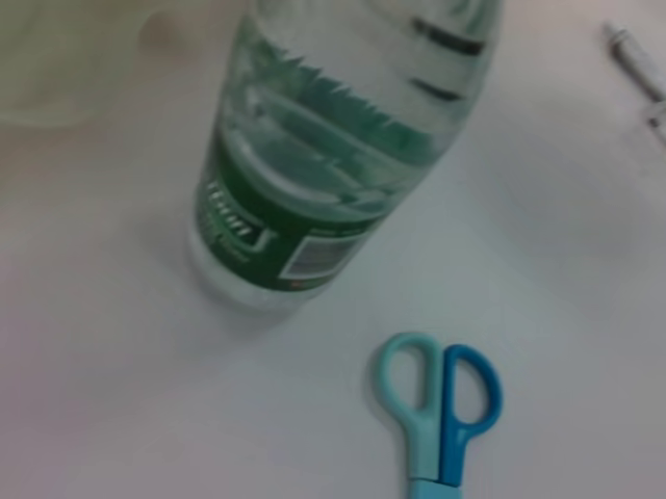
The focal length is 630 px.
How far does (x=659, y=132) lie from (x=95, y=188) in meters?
0.30

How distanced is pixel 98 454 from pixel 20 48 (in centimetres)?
16.0

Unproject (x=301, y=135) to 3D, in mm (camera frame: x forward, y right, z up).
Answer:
(147, -6, 27)

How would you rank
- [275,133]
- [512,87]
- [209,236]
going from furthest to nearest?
[512,87], [209,236], [275,133]

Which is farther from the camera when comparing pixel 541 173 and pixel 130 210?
pixel 541 173

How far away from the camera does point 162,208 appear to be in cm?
24.4

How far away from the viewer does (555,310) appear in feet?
0.94

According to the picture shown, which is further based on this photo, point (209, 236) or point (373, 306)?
point (373, 306)

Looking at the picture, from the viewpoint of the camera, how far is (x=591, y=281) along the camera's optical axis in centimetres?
29.9

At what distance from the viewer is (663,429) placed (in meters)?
0.28

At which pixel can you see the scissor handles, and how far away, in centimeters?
(442, 400), 24.5 centimeters

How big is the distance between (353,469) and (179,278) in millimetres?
93

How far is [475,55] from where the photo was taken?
0.446ft

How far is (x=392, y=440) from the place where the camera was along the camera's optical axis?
235 mm

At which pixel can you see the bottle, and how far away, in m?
(334, 156), 0.149 m

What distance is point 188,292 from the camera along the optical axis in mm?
234

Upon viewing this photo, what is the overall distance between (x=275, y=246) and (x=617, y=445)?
0.18 meters

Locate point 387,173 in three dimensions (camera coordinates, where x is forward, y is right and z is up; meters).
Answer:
(0.156, 0.015, 0.020)

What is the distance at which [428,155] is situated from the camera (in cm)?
15.8
